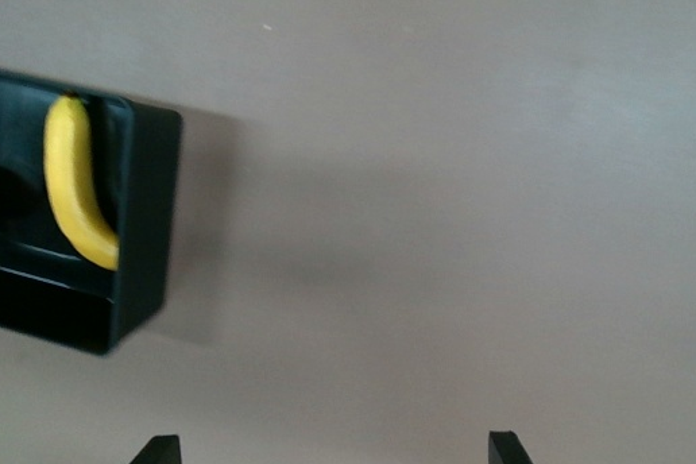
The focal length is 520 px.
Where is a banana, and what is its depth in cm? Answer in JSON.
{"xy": [68, 176], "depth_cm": 52.6}
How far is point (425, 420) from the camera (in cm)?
55.2
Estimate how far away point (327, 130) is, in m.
0.51
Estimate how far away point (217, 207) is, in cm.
54.5
